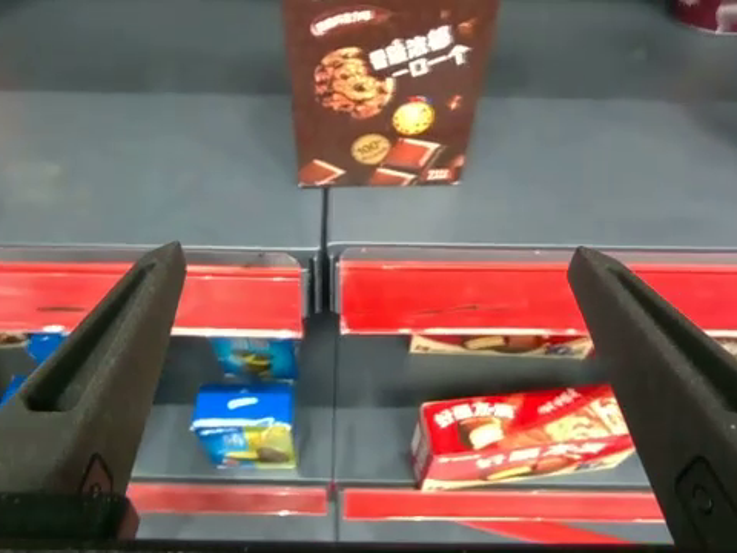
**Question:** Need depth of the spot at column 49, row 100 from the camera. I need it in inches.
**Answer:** 12.9 in from the camera.

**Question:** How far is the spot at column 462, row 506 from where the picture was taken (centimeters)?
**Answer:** 63.2 cm from the camera.

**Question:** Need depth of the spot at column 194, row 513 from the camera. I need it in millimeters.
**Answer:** About 628 mm from the camera.

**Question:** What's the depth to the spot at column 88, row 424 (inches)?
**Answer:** The camera is 2.9 in from the spot at column 88, row 424.

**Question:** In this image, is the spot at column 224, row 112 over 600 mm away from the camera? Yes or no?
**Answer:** no

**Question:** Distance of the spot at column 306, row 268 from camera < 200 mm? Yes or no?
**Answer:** no

